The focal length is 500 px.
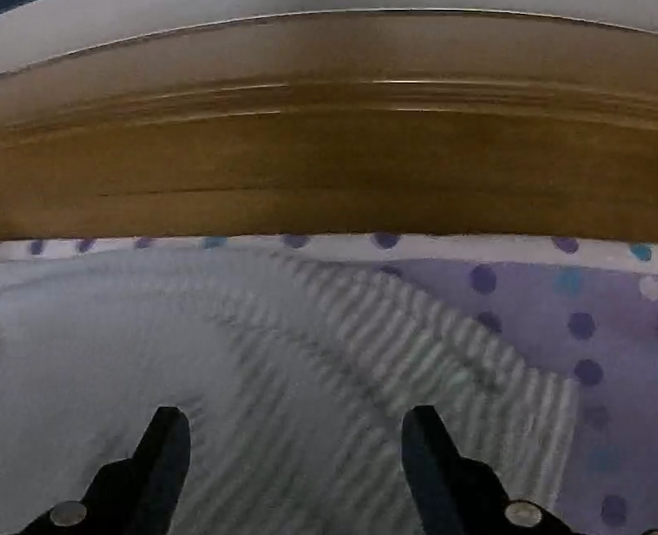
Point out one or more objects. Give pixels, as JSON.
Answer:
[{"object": "striped garment", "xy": [281, 377]}]

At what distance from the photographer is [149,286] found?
21.6 centimetres

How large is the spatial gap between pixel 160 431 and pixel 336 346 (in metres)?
0.092

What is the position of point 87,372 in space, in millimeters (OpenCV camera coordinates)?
(-100, 44, 189)

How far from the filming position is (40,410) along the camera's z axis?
179mm

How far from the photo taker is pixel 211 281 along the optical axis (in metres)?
0.212

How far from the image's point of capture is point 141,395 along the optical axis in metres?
0.178

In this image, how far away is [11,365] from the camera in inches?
7.73

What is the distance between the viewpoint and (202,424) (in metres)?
0.168

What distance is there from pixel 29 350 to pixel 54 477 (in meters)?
0.069

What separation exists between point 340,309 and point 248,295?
0.039 m

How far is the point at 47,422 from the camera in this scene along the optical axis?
0.174m

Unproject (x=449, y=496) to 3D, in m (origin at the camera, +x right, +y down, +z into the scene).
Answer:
(0.023, 0.043, 0.086)

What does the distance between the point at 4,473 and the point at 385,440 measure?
0.501ft

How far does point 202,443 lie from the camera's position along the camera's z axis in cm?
16.4
